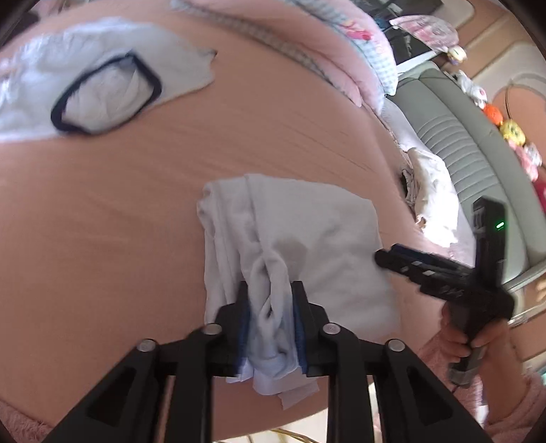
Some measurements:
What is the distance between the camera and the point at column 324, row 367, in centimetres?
6.4 centimeters

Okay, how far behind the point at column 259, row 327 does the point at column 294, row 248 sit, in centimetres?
4.5 centimeters

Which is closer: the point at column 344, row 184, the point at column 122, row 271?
The point at column 122, row 271

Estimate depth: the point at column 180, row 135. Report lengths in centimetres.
19.7 centimeters

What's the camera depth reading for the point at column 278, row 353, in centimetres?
9.7 centimeters

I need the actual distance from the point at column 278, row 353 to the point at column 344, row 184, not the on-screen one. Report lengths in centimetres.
28.6 centimeters

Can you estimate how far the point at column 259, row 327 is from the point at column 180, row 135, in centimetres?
19.2 centimeters

